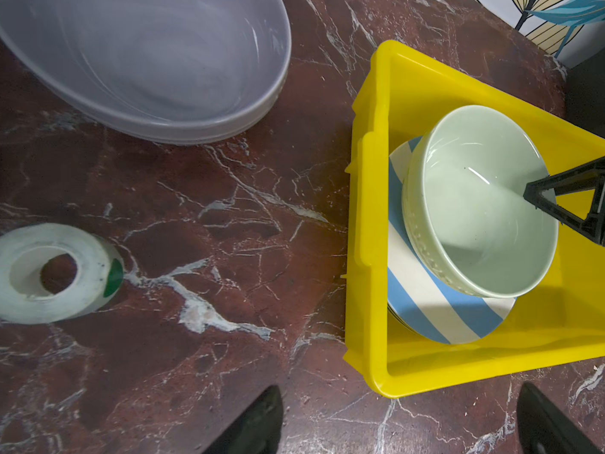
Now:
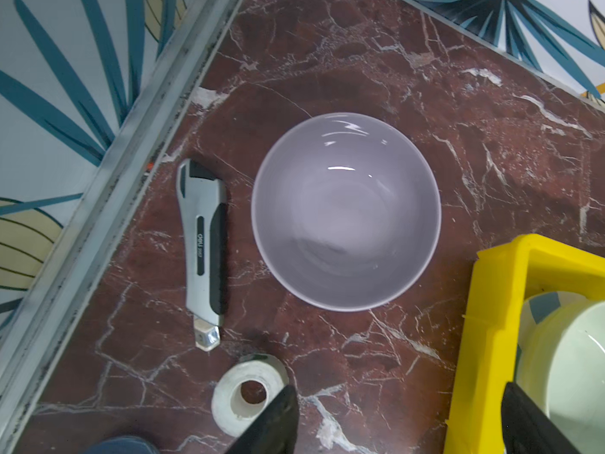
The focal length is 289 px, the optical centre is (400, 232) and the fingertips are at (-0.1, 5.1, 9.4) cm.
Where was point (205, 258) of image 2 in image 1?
out of view
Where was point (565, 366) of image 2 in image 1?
[449, 202]
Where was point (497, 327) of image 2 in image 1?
[366, 131]
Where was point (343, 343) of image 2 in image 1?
[200, 212]
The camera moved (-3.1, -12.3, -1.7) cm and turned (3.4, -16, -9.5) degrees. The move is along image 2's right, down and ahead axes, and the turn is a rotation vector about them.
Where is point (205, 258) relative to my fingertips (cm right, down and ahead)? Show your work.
Same point in image 1: out of view, so can't triangulate
Estimated depth ~ 25.0 cm
Right of the camera ~ -16.9 cm
Down from the camera ~ 2.1 cm
From the fingertips = (right, down, depth) - fingertips = (-16.9, 2.1, 25.0) - (-0.1, 5.1, 9.4) = (-16.8, -3.0, 15.6) cm
Would the fingertips close on that exact spot? no
